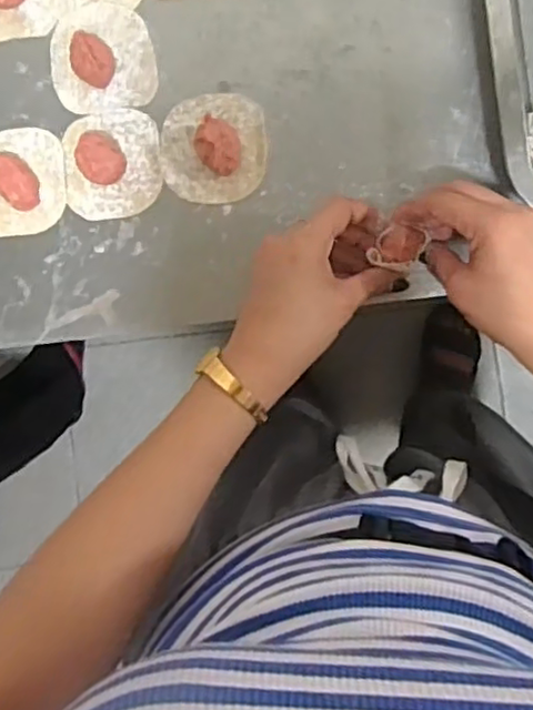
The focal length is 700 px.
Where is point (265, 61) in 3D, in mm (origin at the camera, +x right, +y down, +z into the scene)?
(0, -213, 474)

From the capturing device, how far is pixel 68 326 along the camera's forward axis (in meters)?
0.519

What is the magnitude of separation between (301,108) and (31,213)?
213mm

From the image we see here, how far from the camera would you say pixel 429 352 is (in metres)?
1.267

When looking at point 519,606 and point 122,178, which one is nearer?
point 519,606

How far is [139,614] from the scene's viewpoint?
0.368 meters

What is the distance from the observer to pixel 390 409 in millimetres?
1397

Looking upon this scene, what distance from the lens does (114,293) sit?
50.9cm

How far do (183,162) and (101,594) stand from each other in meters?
0.284

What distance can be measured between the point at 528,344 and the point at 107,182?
29.6 cm

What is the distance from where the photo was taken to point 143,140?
49.0 cm

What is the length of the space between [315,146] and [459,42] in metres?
0.121

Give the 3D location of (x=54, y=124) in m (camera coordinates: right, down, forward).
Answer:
(-0.156, -0.173, 0.494)

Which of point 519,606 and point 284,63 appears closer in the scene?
point 519,606

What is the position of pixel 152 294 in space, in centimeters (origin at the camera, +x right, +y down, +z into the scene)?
(-8.3, -4.8, 50.8)

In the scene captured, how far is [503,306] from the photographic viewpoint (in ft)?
1.285

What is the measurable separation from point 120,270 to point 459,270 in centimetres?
24.0

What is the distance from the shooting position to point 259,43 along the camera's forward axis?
47.2 centimetres

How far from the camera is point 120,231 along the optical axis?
501 millimetres

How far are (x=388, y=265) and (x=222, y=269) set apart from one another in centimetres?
12.0
